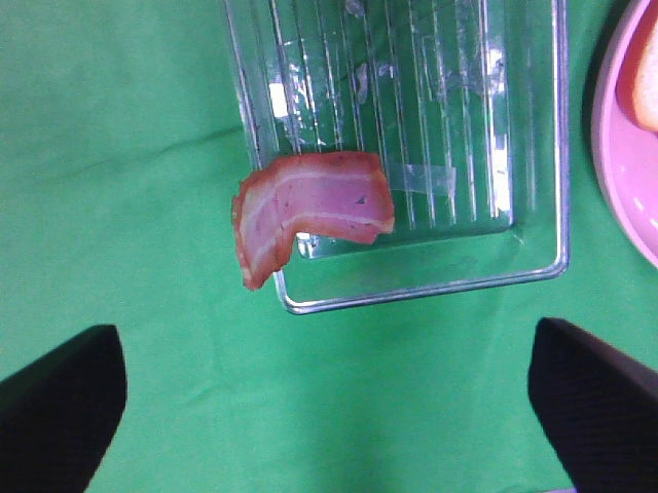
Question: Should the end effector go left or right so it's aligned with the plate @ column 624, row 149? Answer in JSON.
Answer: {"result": "right"}

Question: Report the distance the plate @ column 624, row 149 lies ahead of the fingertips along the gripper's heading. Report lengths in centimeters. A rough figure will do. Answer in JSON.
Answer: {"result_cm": 15}

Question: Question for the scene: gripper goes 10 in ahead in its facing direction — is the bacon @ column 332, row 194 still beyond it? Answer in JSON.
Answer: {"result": false}

